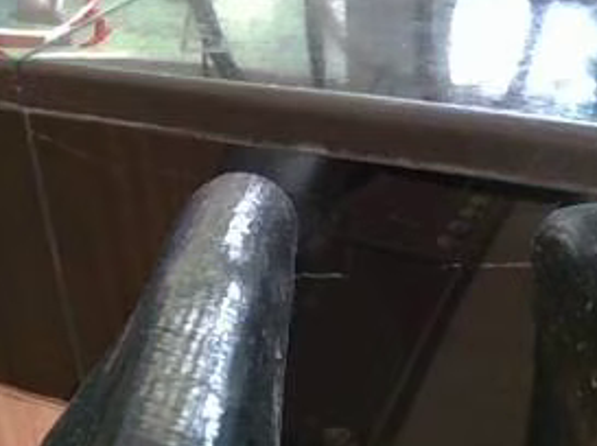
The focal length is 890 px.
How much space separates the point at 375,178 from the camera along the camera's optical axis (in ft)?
0.58

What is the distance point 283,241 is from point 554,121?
91 mm

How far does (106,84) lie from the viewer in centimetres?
19.9

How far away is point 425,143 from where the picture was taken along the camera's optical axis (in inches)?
6.71

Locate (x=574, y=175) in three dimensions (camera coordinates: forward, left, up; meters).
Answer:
(0.161, -0.051, 0.009)

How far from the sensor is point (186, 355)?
2.55 inches

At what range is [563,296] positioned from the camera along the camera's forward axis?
0.09 meters

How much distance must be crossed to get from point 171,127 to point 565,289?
124mm

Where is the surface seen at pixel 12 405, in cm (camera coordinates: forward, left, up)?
(30.0, 9.7, -6.2)

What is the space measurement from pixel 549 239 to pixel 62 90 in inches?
5.58

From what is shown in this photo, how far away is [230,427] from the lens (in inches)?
2.41

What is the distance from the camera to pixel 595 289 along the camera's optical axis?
0.08m

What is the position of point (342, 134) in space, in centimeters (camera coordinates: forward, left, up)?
(17.8, -0.9, 1.8)

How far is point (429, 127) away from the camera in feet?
0.56

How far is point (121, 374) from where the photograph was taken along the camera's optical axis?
0.06 m
